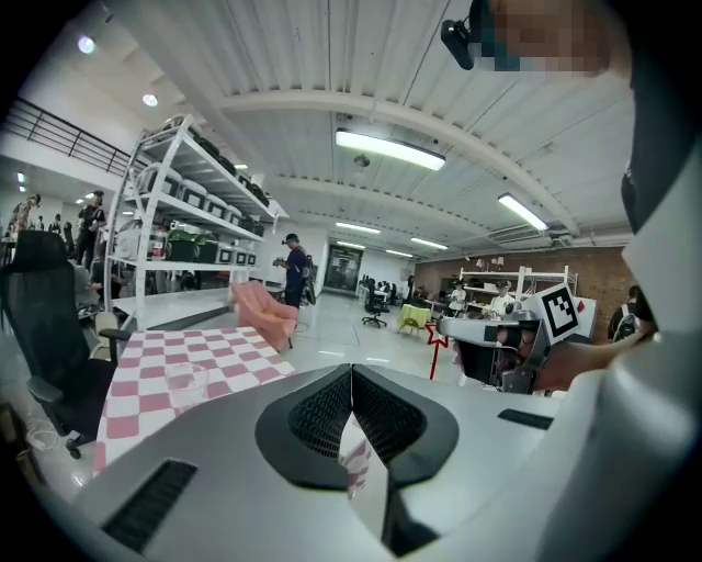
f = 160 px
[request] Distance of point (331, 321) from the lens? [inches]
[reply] approximately 149.9 in
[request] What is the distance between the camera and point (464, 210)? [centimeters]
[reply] approximately 281.4 cm
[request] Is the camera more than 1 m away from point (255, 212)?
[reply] yes
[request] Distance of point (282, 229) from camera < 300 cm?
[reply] no
